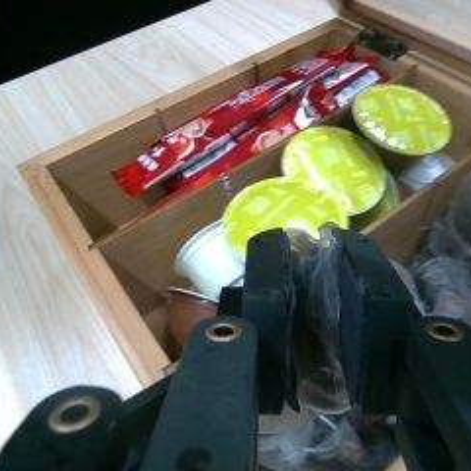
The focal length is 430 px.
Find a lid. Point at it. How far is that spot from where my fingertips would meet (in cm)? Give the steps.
Where the fingertips would meet: at (303, 260), depth ≈ 11.2 cm
Lid: at (330, 156), depth ≈ 21.4 cm
Forward = object depth − fingertip depth = 21.4 − 11.2 = 10.2 cm
Right of the fingertips ≈ 2.2 cm
Down from the fingertips ≈ -4.6 cm
Total distance = √(forward² + right² + down²) = √(10.2² + 2.2² + (-4.6)²) = 11.4 cm
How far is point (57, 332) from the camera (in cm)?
24.4
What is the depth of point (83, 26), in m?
0.74
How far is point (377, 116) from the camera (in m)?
0.22
